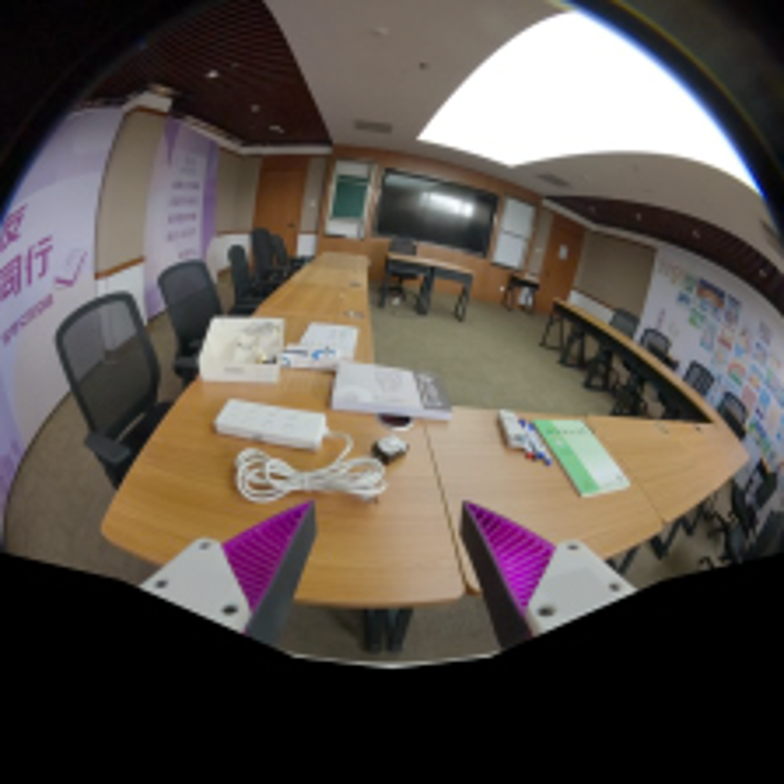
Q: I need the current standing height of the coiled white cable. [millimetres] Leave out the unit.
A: 54
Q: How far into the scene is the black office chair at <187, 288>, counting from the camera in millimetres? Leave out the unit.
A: 1226
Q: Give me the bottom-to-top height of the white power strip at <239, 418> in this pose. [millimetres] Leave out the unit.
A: 27
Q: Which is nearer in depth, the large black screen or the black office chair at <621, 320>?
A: black office chair
